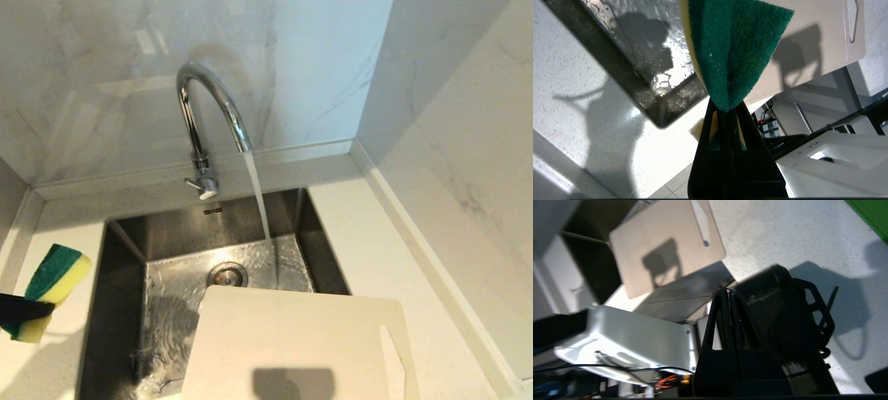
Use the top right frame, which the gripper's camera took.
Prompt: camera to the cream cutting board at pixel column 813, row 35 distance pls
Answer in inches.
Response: 16.3 in.

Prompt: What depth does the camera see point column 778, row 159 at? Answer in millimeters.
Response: 436 mm.

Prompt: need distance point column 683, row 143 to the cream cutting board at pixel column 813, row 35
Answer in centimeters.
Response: 38.5 cm.

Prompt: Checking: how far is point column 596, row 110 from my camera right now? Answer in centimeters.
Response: 32.9 cm.

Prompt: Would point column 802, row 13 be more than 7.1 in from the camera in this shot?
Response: Yep.

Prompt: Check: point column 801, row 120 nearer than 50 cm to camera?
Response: Nope.

